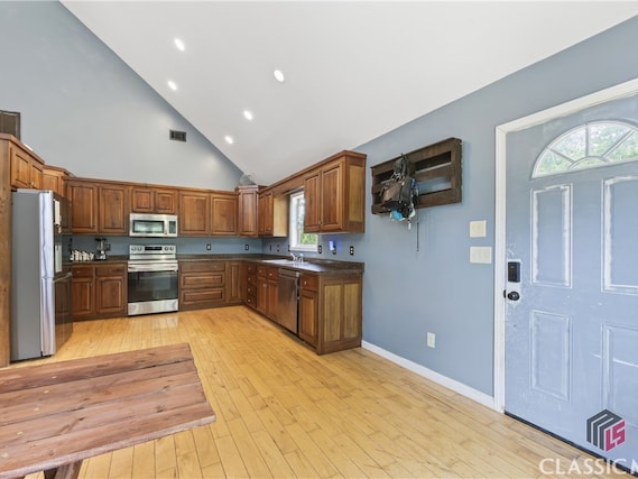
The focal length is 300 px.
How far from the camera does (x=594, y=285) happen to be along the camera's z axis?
1781 mm

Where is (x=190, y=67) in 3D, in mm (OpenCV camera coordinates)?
(-1891, -2518, 4394)

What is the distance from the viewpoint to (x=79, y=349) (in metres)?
3.50

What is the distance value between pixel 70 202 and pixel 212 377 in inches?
142

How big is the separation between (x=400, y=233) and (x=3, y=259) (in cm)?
398

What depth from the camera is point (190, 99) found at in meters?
5.18

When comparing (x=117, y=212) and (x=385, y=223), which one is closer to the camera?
(x=385, y=223)

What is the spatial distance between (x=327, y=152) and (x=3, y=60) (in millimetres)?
5296

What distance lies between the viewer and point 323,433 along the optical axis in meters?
1.99

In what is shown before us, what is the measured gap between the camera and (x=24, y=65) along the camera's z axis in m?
4.79

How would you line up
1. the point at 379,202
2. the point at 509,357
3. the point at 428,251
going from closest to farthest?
the point at 509,357 → the point at 428,251 → the point at 379,202

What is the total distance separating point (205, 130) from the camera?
231 inches

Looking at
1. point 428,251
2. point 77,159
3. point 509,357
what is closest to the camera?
point 509,357

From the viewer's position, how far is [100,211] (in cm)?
503

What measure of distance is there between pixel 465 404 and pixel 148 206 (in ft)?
18.1

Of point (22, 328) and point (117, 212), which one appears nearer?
point (22, 328)

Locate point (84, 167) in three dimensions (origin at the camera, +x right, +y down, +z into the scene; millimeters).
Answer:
(-4061, -1245, 5195)

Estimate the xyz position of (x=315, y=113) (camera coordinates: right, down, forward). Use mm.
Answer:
(-41, -1551, 3693)

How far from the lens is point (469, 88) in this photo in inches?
95.1

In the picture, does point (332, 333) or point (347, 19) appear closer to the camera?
point (347, 19)

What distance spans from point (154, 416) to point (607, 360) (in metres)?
2.34

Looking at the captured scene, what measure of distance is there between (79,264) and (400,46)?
17.4ft

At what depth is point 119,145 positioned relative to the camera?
17.8 ft
